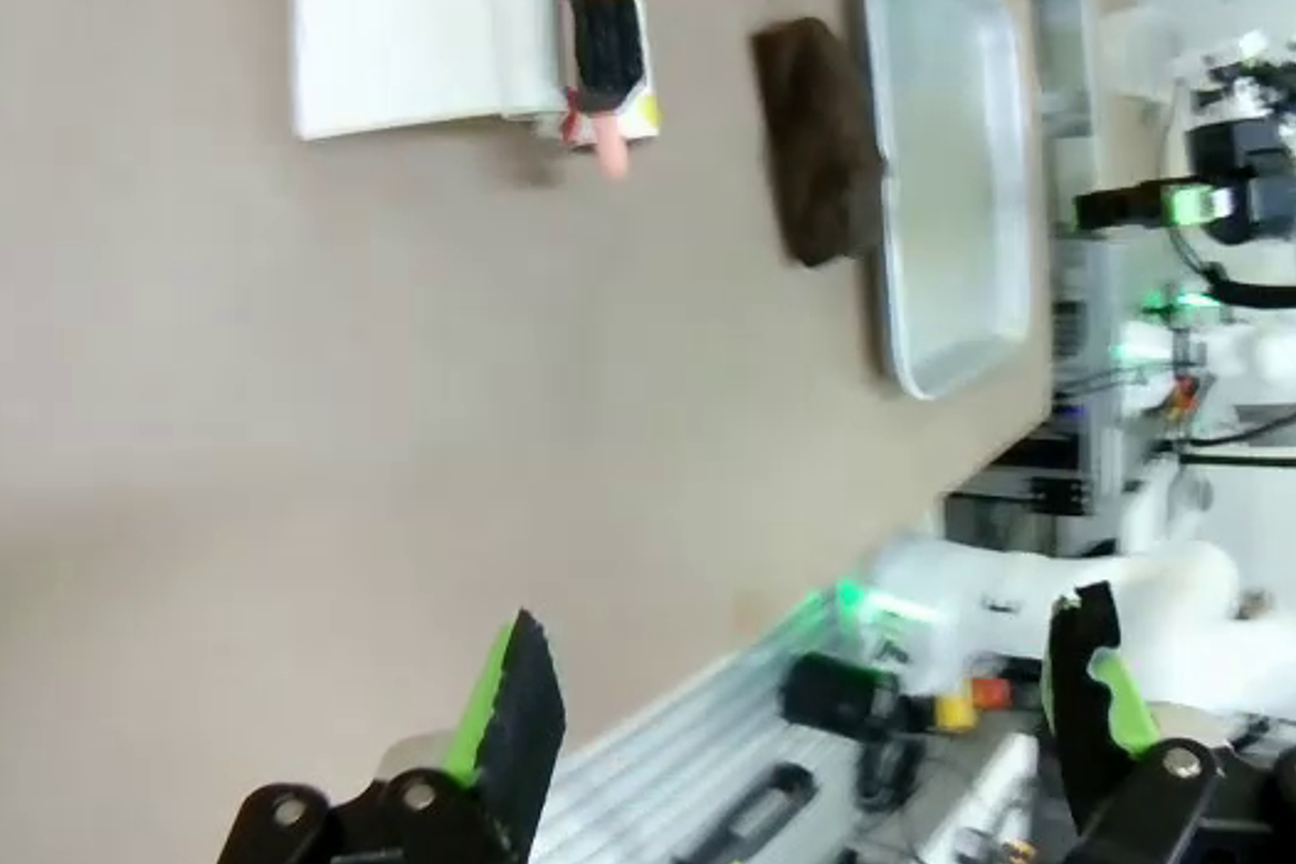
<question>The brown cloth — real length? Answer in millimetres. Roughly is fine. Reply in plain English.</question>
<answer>About 158 mm.</answer>
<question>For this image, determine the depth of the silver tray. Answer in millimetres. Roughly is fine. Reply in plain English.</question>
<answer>771 mm or so.</answer>
